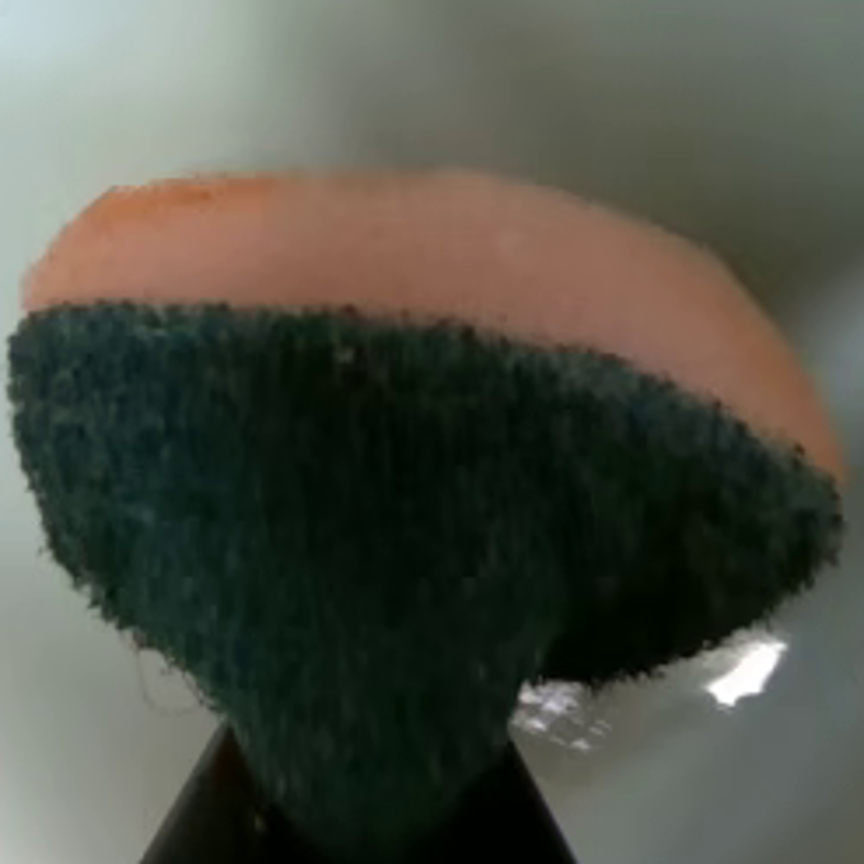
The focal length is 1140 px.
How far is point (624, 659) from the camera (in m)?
0.07
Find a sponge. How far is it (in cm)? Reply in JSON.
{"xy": [411, 508], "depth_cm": 6.7}
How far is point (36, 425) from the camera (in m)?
0.07
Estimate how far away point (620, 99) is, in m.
0.12
